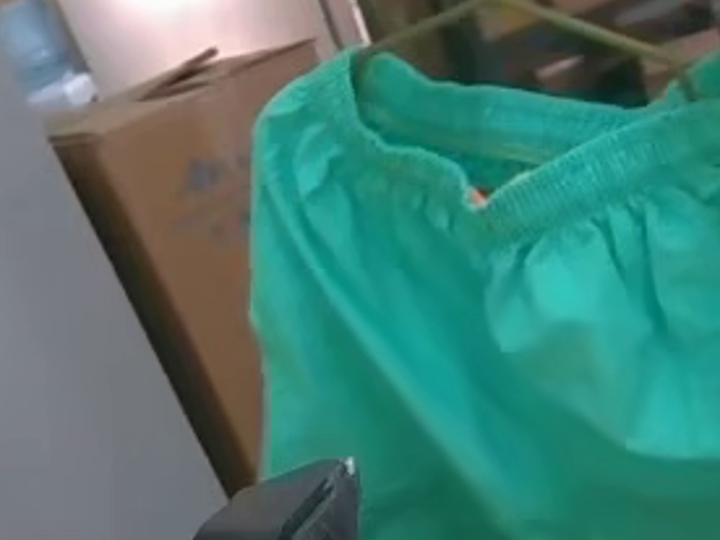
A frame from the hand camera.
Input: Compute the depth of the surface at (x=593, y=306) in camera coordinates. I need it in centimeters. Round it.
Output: It's about 38 centimeters away.
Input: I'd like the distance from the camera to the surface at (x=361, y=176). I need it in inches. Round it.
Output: It's 17 inches away.
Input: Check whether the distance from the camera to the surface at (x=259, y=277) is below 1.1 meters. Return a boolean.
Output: true
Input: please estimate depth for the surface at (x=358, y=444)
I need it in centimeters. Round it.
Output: Its depth is about 47 centimeters.
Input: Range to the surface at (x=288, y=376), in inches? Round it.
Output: Maybe 18 inches.
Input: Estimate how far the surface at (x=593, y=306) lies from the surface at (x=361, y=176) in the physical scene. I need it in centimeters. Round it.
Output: That's roughly 11 centimeters.
